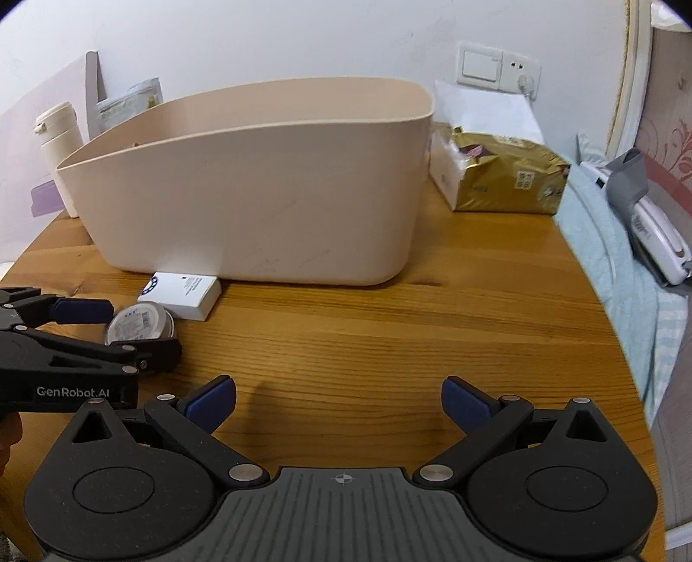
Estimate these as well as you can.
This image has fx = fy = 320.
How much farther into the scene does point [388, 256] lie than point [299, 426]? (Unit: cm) It's 4.0 cm deeper.
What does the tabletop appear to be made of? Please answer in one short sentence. The tabletop appears to be made of wood.
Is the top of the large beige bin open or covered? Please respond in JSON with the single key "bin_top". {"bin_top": "open"}
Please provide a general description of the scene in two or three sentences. A large beige bin stands on a brown table against a pale wall, with a small white box in front of it and a gold-wrapped package to its right. At the left, a black gripper marked "GenRobot.AI" is beside a small round object, while another black gripper with two dark blue pads extends into the foreground. Light blue fabric and a white and grey device are visible beyond the right side of the table.
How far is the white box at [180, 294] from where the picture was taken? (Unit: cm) 20.6 cm or so.
